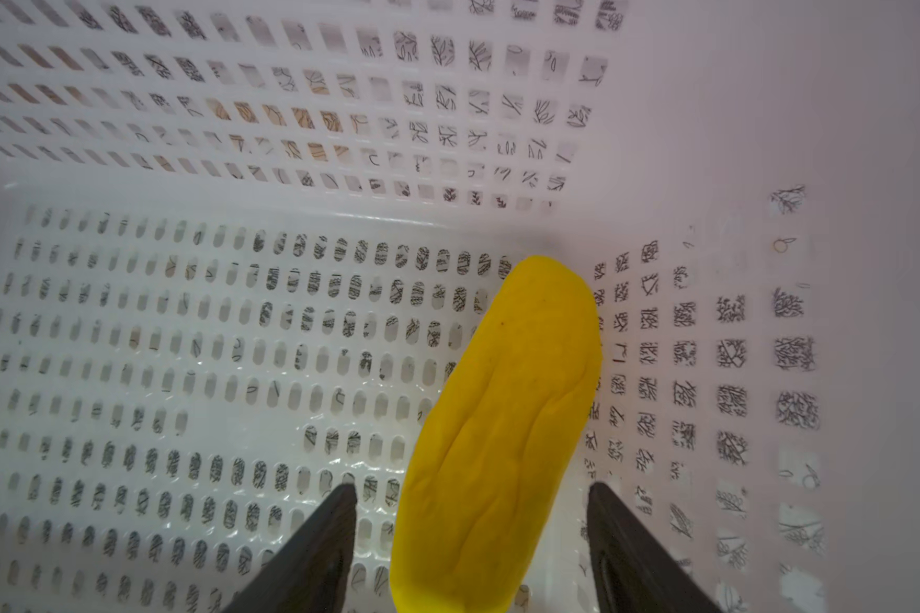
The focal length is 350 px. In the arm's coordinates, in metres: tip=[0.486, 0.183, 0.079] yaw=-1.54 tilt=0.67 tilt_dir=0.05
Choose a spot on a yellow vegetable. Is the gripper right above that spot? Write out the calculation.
Yellow vegetable: at (507, 417)
Going straight down, the gripper lands at: (468, 495)
Error right in the picture ≈ 0.012 m
Error up in the picture ≈ 0.021 m
Picture right, in the arm's axes = (cos(yaw), sin(yaw)) = (cos(-1.54), sin(-1.54)) = (0.031, -1.000)
Picture up, in the arm's axes = (-sin(yaw), cos(yaw)) = (1.000, 0.031)
Move = error right * picture right + error up * picture up = 0.012 * (0.031, -1.000) + 0.021 * (1.000, 0.031) = (0.021, -0.011) m
New position = tip + move = (0.486, 0.183) + (0.021, -0.011) = (0.507, 0.172) m
Distance to move = sqrt(0.021^2 + (-0.011)^2) = 0.024 m
Lined up (within 0.02 m)? 0.024 >= 0.02, so no
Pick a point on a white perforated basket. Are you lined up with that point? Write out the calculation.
White perforated basket: at (273, 186)
Going straight down, the gripper lands at: (468, 495)
Error right in the picture ≈ -0.089 m
Error up in the picture ≈ 0.111 m
Picture right, in the arm's axes = (cos(yaw), sin(yaw)) = (cos(-1.54), sin(-1.54)) = (0.031, -1.000)
Picture up, in the arm's axes = (-sin(yaw), cos(yaw)) = (1.000, 0.031)
Move = error right * picture right + error up * picture up = -0.089 * (0.031, -1.000) + 0.111 * (1.000, 0.031) = (0.108, 0.092) m
New position = tip + move = (0.486, 0.183) + (0.108, 0.092) = (0.594, 0.275) m
Distance to move = sqrt(0.108^2 + 0.092^2) = 0.142 m
Lined up (within 0.02 m)? 0.142 >= 0.02, so no
